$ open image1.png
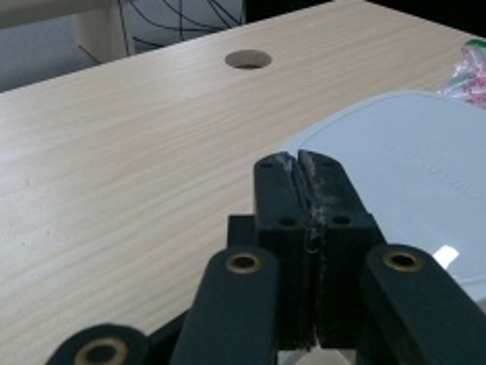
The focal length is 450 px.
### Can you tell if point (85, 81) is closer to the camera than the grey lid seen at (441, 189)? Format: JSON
{"estimate": false}

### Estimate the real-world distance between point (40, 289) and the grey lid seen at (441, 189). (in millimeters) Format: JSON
{"estimate_mm": 204}

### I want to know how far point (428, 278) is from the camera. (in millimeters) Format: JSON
{"estimate_mm": 68}

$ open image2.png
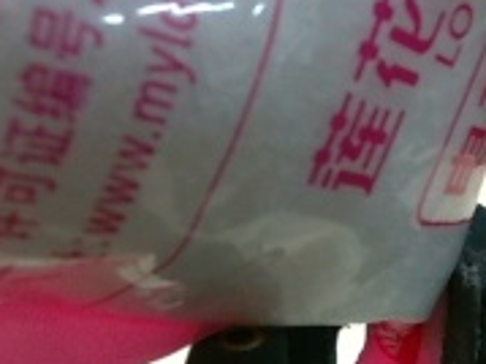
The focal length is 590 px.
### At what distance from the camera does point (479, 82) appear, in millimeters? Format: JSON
{"estimate_mm": 61}

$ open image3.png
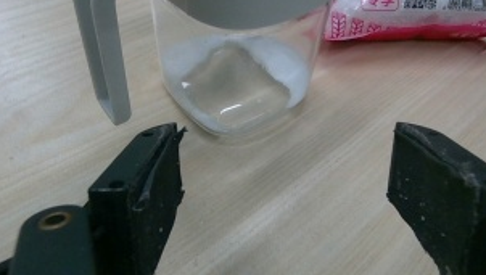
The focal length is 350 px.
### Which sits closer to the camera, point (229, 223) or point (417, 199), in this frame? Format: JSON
{"estimate": "point (417, 199)"}

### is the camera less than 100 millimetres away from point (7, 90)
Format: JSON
{"estimate": false}

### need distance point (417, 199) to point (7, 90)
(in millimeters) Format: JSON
{"estimate_mm": 208}

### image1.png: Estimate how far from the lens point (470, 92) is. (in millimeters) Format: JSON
{"estimate_mm": 327}

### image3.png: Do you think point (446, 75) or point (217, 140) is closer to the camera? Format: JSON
{"estimate": "point (217, 140)"}

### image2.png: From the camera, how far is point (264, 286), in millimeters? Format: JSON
{"estimate_mm": 69}

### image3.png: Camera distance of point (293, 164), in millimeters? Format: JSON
{"estimate_mm": 175}

